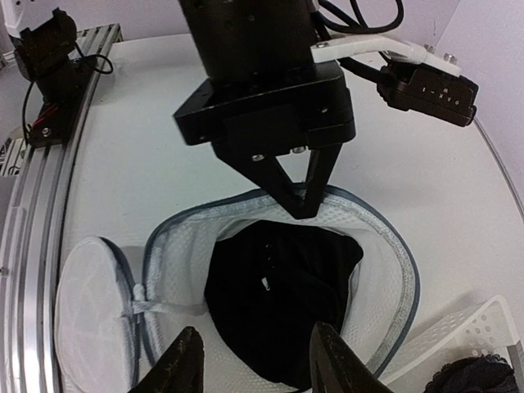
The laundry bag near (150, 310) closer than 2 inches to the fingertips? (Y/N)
N.
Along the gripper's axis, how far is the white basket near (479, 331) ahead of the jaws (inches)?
Approximately 3.5 inches.
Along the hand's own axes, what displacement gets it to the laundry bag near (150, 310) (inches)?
Left by 2.7 inches / down by 2.0 inches / forward by 2.1 inches.
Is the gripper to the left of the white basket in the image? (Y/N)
Y.
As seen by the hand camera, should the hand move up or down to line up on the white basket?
Down.
